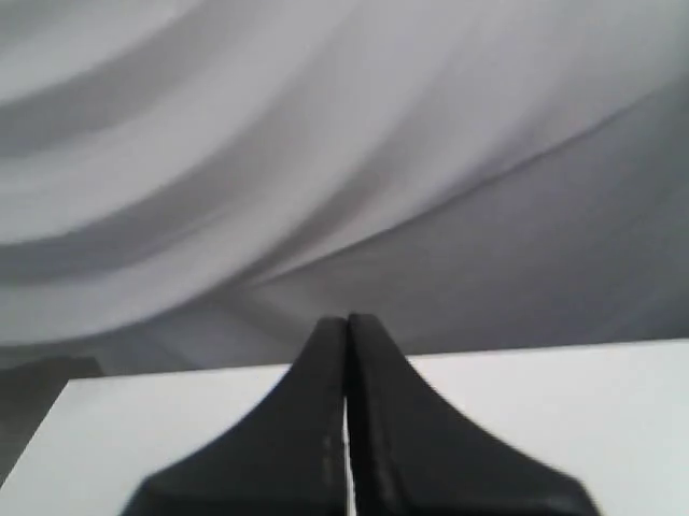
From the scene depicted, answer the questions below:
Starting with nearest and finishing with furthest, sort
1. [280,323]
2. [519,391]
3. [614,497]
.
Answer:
[614,497] → [519,391] → [280,323]

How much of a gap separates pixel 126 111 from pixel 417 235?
1.951 ft

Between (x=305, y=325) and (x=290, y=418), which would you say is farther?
(x=305, y=325)

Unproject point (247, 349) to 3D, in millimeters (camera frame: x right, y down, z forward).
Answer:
(-231, 280, 1284)

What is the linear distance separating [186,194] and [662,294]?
3.296ft

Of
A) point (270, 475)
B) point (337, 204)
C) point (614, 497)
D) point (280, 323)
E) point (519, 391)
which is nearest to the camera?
point (270, 475)

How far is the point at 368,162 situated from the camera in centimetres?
97.8

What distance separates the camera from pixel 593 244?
108.3 centimetres

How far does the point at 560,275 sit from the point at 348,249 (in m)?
0.454

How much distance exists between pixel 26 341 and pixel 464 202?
1068 millimetres

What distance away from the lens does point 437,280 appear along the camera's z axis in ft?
3.795

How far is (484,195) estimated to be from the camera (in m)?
1.022

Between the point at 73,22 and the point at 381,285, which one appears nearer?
the point at 73,22

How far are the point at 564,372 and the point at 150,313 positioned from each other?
0.919 meters

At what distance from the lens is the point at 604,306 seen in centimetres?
116.5

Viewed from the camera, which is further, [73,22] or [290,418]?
[73,22]

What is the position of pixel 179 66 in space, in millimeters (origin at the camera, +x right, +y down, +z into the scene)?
(-271, -279, 885)

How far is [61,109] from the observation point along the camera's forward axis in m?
0.936

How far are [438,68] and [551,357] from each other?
1.623 ft

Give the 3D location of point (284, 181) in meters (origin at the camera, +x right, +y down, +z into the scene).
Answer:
(-0.110, -0.101, 1.003)

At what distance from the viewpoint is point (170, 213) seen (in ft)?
3.443

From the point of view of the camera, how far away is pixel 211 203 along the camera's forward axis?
1.035m

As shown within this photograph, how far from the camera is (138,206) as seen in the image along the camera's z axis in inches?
40.92
